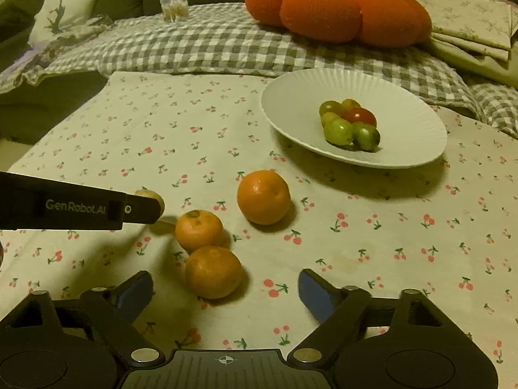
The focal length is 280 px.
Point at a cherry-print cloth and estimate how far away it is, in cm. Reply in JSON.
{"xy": [439, 228], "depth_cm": 19.1}
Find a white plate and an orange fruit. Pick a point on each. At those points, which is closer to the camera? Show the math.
White plate: at (412, 132), depth ≈ 25.3 cm
Orange fruit: at (264, 201), depth ≈ 20.1 cm
Comparison: 20.1 < 25.3
Closer to the camera: orange fruit
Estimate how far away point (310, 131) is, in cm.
27.4
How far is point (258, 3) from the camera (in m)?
0.376
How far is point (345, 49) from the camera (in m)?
0.366
